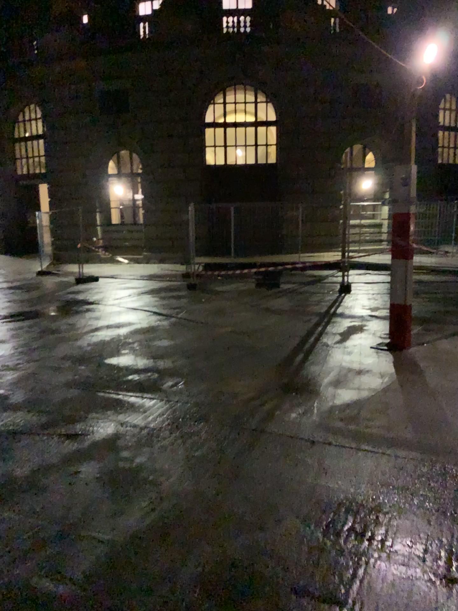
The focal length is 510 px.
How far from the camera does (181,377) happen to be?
4.61 m

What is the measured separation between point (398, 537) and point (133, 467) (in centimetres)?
146

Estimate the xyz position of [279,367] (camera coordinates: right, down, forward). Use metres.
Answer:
(0.49, 0.66, 4.89)

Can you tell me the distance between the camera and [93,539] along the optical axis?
88.5 inches

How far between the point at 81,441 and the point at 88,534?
1.05 m

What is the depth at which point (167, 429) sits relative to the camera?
3459mm

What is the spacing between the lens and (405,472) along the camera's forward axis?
284 centimetres

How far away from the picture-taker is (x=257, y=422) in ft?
11.7

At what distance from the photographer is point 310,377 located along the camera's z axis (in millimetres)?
4590

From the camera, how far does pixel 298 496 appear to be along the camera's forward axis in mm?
2602

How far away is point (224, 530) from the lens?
91.5 inches

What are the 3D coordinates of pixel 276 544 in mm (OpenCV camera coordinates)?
(212, 1069, 2217)

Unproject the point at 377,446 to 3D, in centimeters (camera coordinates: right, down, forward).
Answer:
(93, 92, 318)

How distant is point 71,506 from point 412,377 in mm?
3214

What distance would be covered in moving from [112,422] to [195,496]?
1.16m

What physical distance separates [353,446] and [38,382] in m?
2.76

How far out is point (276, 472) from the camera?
2.85m
